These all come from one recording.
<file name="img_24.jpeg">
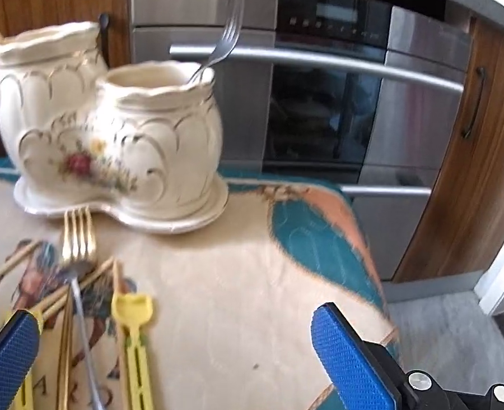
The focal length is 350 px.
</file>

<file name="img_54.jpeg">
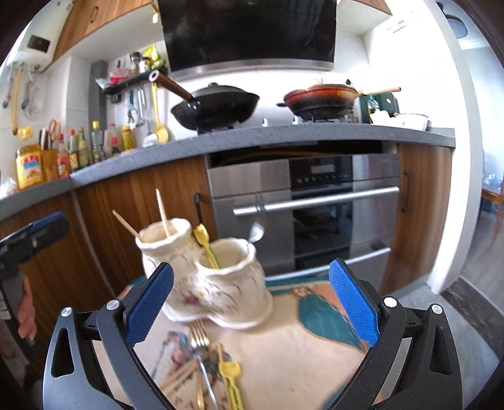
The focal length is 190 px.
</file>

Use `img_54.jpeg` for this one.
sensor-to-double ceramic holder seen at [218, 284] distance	8.4 inches
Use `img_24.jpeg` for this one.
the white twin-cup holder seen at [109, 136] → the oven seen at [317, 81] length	15.3 inches
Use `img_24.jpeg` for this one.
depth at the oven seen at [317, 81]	19.9 inches
